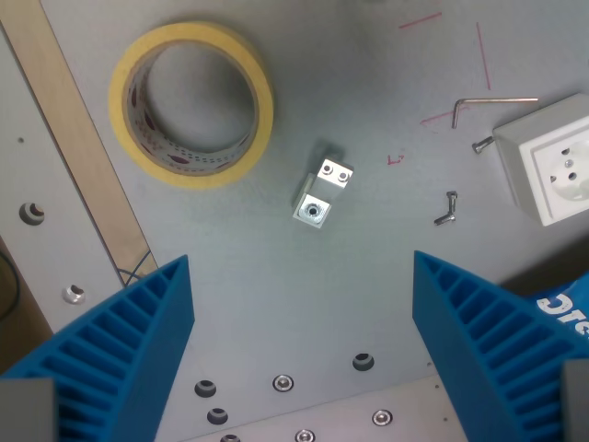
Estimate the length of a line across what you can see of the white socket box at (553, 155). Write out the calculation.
Actual size ≈ 7.6 cm
Edges: (538, 111), (575, 214)
Size in the image = √((575 − 538)² + (214 − 111)²) = 109 px
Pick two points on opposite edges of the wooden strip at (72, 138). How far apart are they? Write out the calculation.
Actual size ≈ 3.1 cm
Edges: (56, 146), (95, 128)
Size in the image = √((95 − 56)² + (146 − 128)²) = 43 px
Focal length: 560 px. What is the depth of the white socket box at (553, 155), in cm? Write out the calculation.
Depth = focal length × actual size ÷ size in the image = 560 × 7.6 ÷ 109 = 39.0 cm
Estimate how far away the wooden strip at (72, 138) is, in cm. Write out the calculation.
Depth = focal length × actual size ÷ size in the image = 560 × 3.1 ÷ 43 = 40.4 cm
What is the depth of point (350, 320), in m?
0.460
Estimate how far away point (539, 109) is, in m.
0.394
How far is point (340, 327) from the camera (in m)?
0.462
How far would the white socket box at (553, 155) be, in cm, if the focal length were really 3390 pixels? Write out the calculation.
Depth = focal length × actual size ÷ size in the image = 3390 × 7.6 ÷ 109 = 236.4 cm
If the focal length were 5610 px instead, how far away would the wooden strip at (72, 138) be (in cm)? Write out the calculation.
Depth = focal length × actual size ÷ size in the image = 5610 × 3.1 ÷ 43 = 404.4 cm
